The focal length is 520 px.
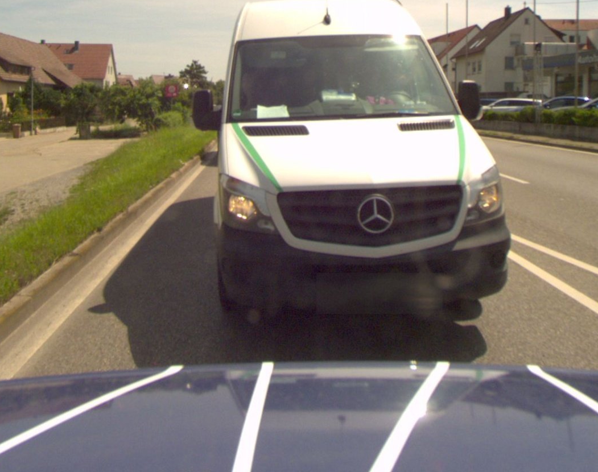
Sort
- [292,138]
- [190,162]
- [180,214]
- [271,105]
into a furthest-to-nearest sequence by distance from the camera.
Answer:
[190,162] > [180,214] > [271,105] > [292,138]

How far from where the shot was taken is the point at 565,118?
17.8 m

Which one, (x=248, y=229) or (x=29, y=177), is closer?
(x=248, y=229)

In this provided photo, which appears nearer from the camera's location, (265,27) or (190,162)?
(265,27)

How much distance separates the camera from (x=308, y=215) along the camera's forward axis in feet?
9.92

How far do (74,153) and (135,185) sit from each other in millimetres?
15044

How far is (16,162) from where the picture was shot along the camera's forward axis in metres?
18.7

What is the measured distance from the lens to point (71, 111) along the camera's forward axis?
4726cm

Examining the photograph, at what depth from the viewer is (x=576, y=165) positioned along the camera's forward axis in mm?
12745

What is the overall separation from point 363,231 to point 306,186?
1.48 ft

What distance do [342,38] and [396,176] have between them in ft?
5.46

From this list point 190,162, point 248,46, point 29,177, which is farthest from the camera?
point 29,177

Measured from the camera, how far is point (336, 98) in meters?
5.11

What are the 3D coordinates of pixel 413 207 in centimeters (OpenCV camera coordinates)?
(65, -17, 307)

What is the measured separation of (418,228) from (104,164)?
1592cm

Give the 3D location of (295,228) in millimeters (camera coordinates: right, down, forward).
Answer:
(-32, -52, 3031)

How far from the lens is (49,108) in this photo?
46653mm

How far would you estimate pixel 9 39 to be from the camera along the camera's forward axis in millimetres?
55176

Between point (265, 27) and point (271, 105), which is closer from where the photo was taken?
point (265, 27)

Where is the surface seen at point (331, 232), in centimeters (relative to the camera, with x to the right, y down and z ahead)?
(18, -4, 314)

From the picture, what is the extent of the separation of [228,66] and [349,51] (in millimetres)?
1286

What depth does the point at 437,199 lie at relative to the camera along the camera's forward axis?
3.11 metres

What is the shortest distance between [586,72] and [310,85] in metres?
36.7
